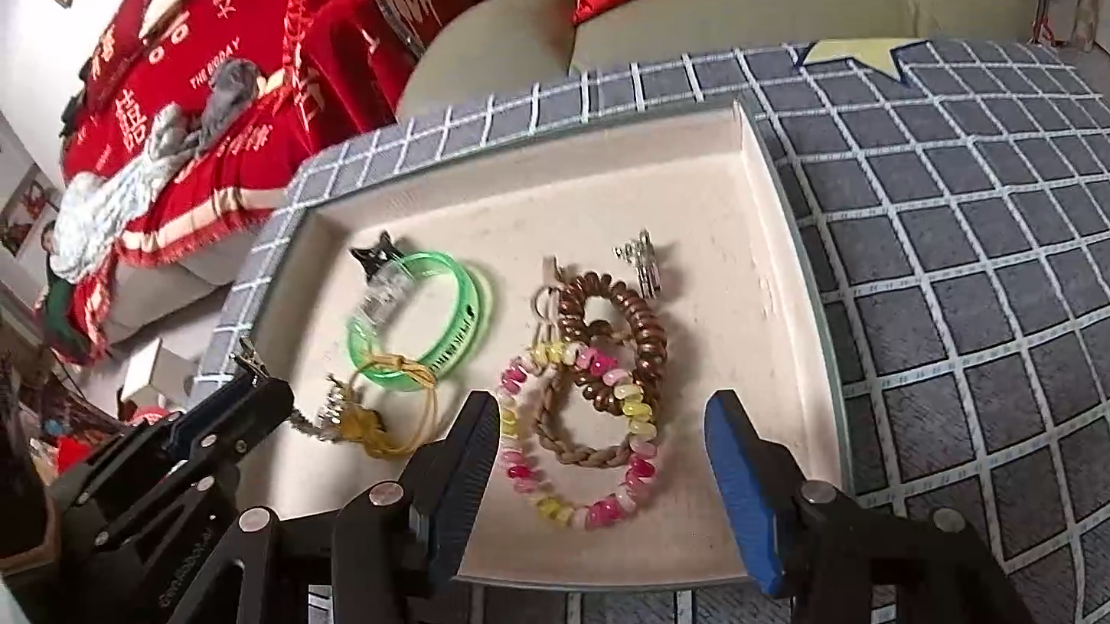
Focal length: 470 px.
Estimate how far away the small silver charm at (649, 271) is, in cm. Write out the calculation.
Physical span ~ 2.5 cm
Opposite edges: (630, 241), (660, 289)
Apparent span = sqrt((660 - 630)**2 + (289 - 241)**2) = 57 px
Distance = focal length * physical span / apparent span = 470 * 2.5 / 57 = 20.6 cm
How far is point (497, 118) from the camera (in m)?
0.34
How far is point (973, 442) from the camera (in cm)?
12.8
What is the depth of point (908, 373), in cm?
15.3
